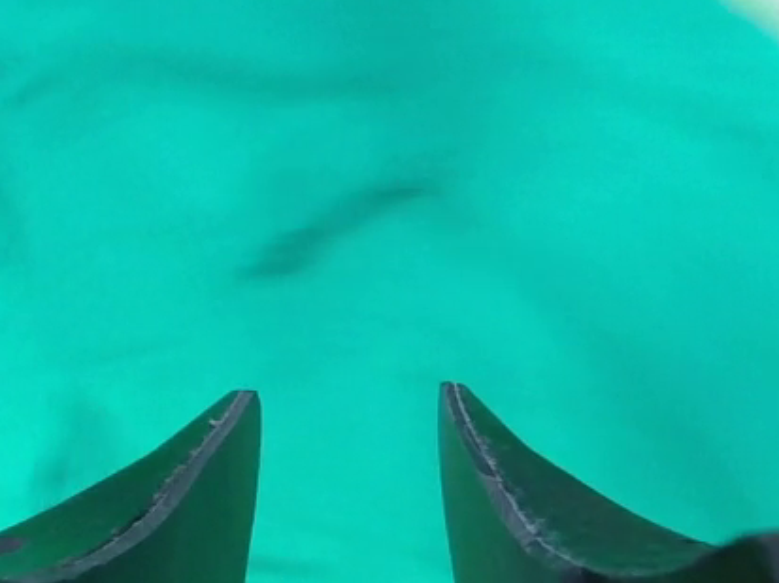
How far are the pincers' tips from the green cloth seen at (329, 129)? -> 0.127 metres
